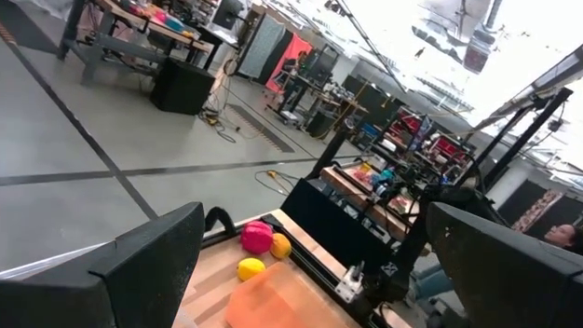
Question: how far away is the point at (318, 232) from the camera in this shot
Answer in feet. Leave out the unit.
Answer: 6.1

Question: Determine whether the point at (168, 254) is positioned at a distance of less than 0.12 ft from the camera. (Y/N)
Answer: N

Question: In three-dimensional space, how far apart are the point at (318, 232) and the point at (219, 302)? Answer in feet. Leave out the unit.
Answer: 4.3

